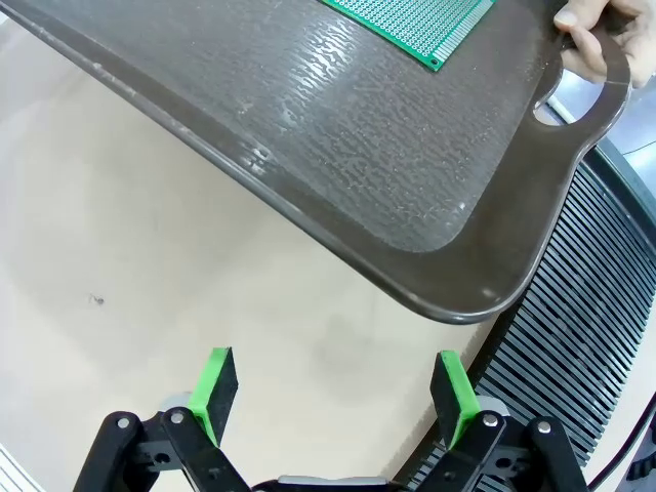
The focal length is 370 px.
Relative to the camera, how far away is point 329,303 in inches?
10.33

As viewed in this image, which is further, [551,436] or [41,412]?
[41,412]

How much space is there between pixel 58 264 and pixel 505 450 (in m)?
0.307

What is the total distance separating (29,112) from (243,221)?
0.251 meters

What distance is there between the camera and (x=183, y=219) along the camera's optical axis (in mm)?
257

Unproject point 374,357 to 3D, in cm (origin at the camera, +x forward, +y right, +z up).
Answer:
(26.1, 3.5, -7.5)

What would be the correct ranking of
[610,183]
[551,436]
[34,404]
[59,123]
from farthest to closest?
[610,183] > [59,123] > [34,404] > [551,436]

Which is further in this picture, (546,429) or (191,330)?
(191,330)

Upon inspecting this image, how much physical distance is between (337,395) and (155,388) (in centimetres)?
13.4

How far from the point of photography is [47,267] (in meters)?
0.235

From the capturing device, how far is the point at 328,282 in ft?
0.868

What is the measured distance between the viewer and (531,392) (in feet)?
0.836

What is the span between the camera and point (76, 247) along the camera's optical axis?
0.791ft

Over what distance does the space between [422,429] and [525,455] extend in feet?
0.631

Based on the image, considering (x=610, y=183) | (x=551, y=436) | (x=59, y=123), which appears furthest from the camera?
(x=610, y=183)

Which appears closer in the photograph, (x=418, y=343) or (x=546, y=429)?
(x=546, y=429)

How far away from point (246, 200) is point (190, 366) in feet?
0.420

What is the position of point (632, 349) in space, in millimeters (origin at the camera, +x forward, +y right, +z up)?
(278, 319, -98)

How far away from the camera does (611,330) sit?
278mm

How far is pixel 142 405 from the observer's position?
0.761 ft

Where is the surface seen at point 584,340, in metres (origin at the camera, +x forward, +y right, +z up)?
(0.271, 0.235, -0.079)

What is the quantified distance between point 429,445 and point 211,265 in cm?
20.9

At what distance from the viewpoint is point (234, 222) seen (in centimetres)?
26.2
